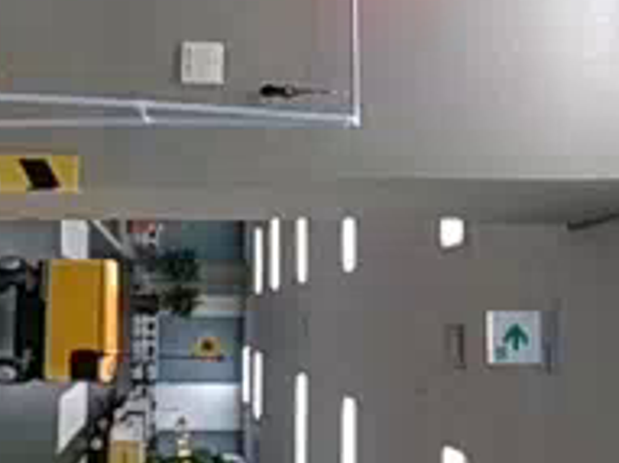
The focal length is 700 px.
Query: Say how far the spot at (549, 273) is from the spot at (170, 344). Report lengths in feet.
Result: 29.0 feet.
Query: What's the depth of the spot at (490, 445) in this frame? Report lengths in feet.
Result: 12.4 feet.
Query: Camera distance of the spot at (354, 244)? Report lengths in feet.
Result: 21.5 feet.
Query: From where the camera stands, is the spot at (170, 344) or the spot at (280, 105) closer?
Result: The spot at (280, 105).
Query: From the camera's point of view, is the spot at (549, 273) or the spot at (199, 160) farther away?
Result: The spot at (549, 273).
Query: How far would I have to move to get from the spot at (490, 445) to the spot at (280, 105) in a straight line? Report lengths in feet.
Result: 7.9 feet.
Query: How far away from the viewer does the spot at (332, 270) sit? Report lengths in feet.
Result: 24.3 feet.
